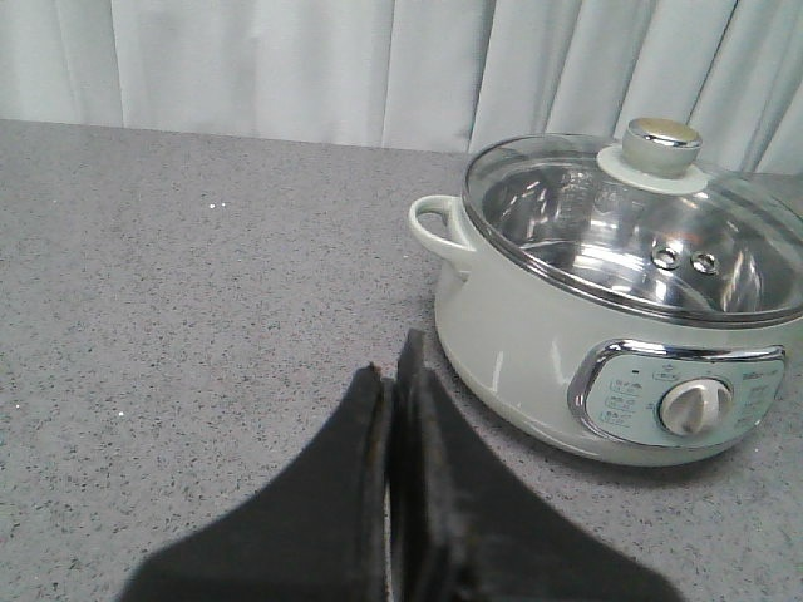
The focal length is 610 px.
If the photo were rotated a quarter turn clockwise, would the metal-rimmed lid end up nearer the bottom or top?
bottom
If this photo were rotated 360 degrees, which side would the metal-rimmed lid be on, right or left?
right
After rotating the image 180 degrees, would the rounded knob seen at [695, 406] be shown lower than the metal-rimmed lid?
no
